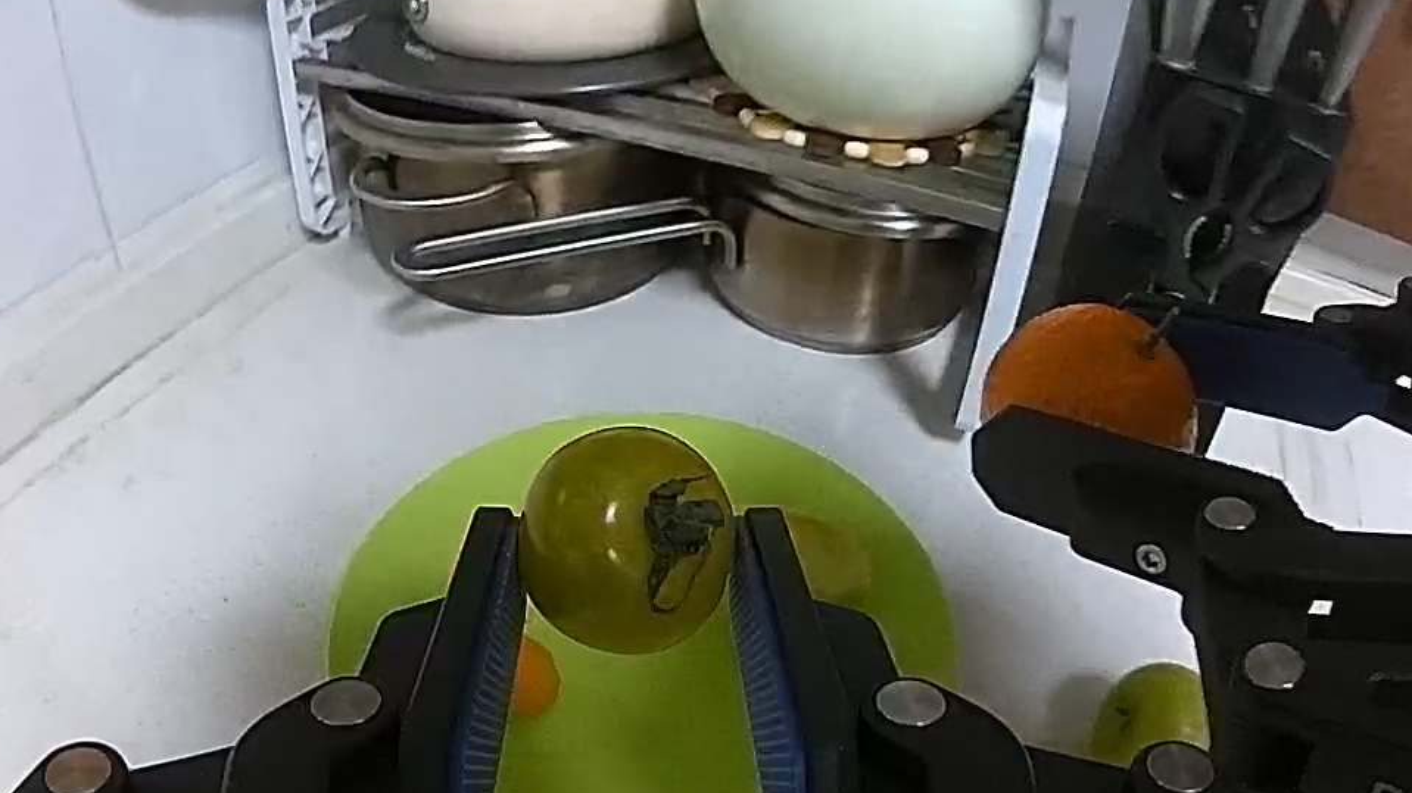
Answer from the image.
[request] If the black knife block at [1212, 174] and the fruit at [630, 537] were packed into a tray keeping their left-to-right order from the photo, which end would the black knife block at [1212, 174] go in, right or left?
1. right
2. left
[reply] 1. right
[request] If a finger tracing straight across the picture must touch the black knife block at [1212, 174] before the fruit at [630, 537], does it start from the right or left?
1. right
2. left
[reply] 1. right
[request] Sorting items by how far they are from the camera, farthest first, does the black knife block at [1212, 174] come after the fruit at [630, 537]?
1. yes
2. no
[reply] 2. no
[request] Would the fruit at [630, 537] need a longer hook than the black knife block at [1212, 174] to pull it in to the camera?
1. yes
2. no
[reply] 2. no
